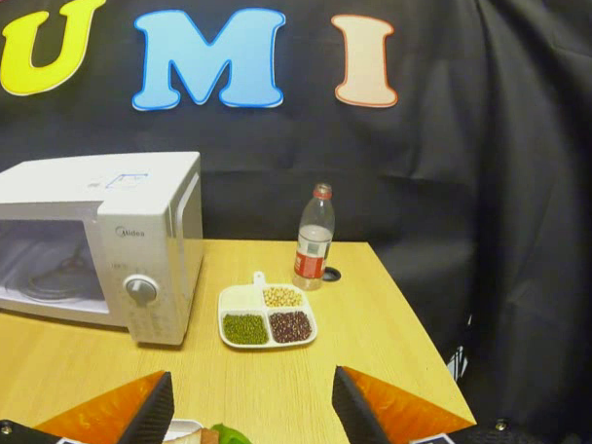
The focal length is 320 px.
1. Depth estimate for the spot at pixel (79, 135), please.
545 mm
2. Depth estimate for the spot at pixel (206, 327), please.
442 mm
3. Depth estimate for the spot at pixel (310, 348), please.
428 mm
